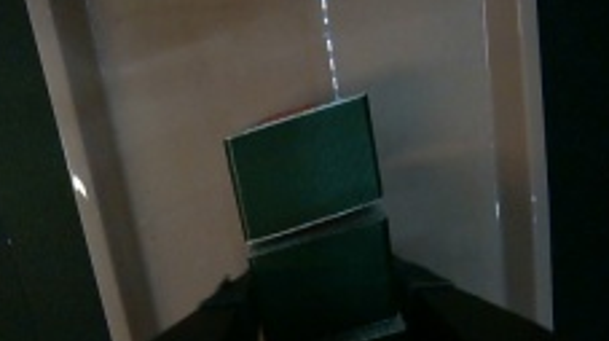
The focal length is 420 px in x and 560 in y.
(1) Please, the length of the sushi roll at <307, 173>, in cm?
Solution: 3.7
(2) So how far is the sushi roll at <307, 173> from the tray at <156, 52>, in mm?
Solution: 69
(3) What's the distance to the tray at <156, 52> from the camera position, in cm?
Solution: 14.1
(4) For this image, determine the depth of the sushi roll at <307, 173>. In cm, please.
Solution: 10.9
